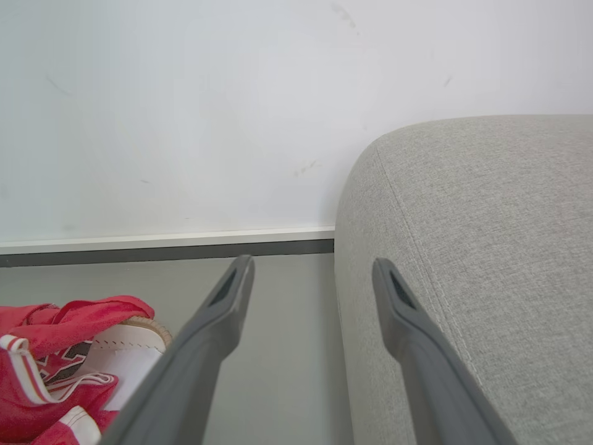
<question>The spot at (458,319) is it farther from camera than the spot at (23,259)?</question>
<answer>nope</answer>
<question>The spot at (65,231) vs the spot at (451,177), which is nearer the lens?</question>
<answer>the spot at (451,177)</answer>
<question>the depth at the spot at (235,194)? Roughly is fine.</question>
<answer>0.58 meters</answer>
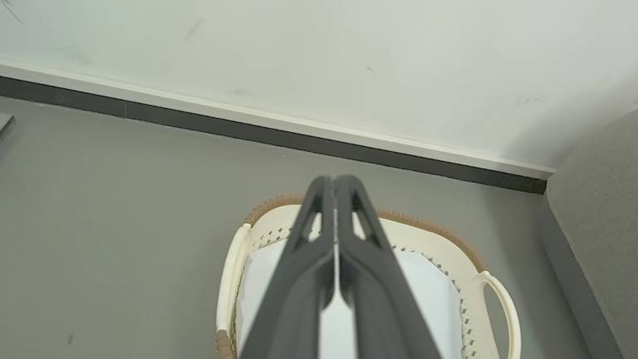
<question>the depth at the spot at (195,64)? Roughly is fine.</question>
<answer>0.64 meters</answer>
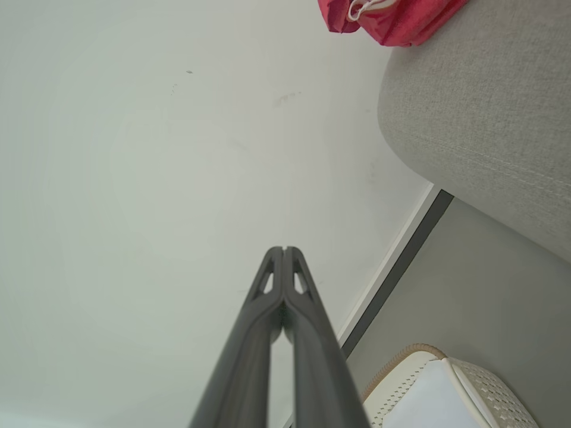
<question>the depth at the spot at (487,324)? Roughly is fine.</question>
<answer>0.49 meters</answer>
